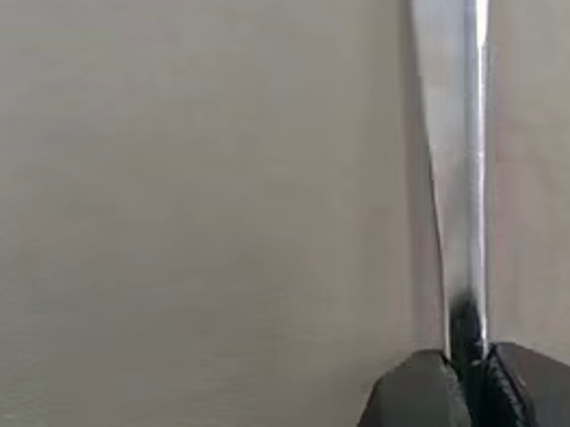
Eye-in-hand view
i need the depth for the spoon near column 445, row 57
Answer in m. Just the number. 0.120
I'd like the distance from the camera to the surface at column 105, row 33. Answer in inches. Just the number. 5.3
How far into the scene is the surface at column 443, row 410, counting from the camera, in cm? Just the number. 7.4
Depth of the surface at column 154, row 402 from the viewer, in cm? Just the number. 10.5
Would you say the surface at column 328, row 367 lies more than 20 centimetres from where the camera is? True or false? False
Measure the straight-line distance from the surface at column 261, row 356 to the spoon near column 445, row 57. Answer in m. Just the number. 0.048
